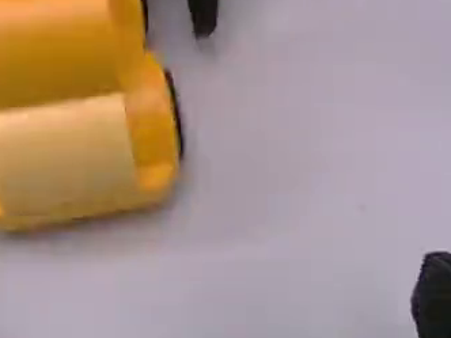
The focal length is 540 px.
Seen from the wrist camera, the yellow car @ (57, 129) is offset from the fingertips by 2.4 cm left.
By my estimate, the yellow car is 11.9 cm from the camera.
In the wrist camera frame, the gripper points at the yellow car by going up.
